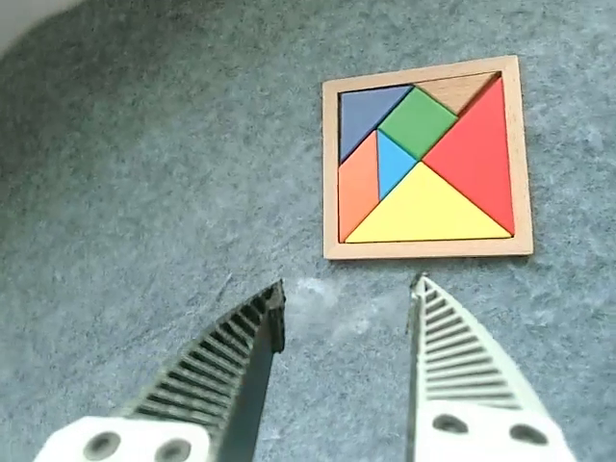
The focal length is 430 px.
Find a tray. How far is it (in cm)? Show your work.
Pixel: (428, 248)
Edge pixels: (322, 160), (525, 155)
Apparent span = sqrt((525 - 322)^2 + (160 - 155)^2) = 203 px
Physical span ≈ 11.9 cm
Distance = focal length * physical span / apparent span = 430 * 11.9 / 203 = 25.2 cm
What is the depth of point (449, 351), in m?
0.094
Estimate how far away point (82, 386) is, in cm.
32.1
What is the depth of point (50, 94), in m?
0.374
